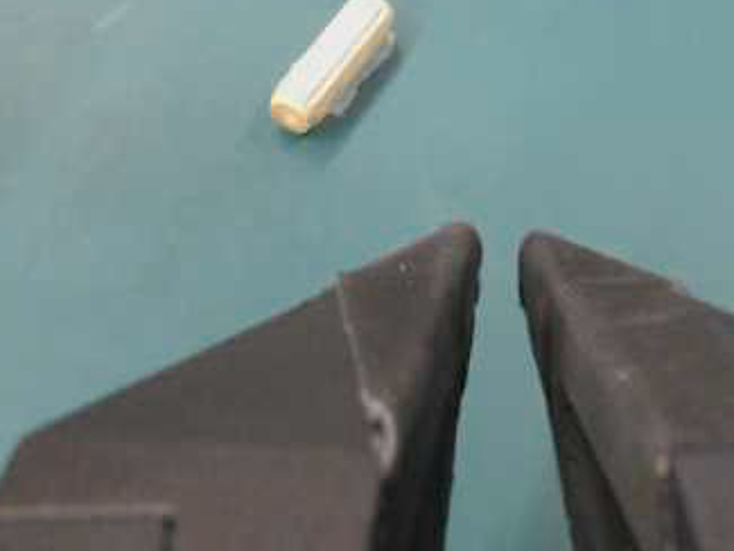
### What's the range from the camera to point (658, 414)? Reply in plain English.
It's about 100 mm away.

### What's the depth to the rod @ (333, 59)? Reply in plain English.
Estimated at 203 mm.

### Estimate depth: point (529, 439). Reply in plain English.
About 189 mm.

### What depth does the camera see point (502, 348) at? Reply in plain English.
About 194 mm.

